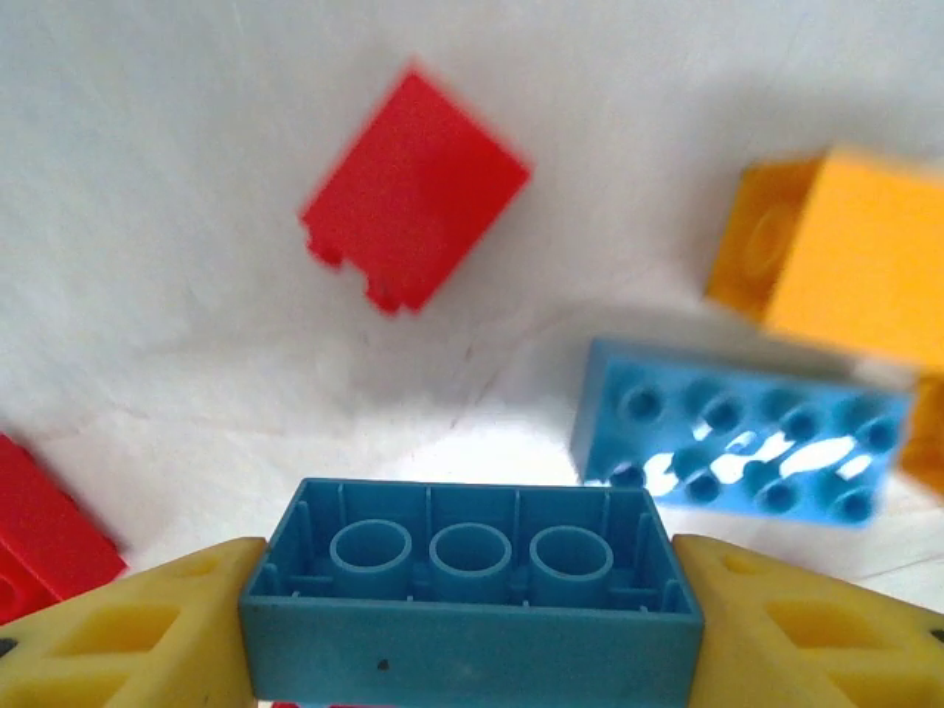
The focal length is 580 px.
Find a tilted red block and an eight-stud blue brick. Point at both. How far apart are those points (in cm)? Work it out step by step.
Tilted red block: at (413, 192), depth: about 11.4 cm
Eight-stud blue brick: at (738, 443), depth: about 12.0 cm
Gap across the image: about 8.4 cm
Depth gap = 12.0 - 11.4 = 0.6 cm
Straight-line distance = sqrt(gap across the image^2 + depth gap^2) = sqrt(8.4^2 + 0.6^2) = 8.4 cm
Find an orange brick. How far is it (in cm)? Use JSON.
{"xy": [856, 258], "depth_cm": 9.8}
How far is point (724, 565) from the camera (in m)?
0.079
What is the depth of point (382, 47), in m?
0.122
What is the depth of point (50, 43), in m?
0.124
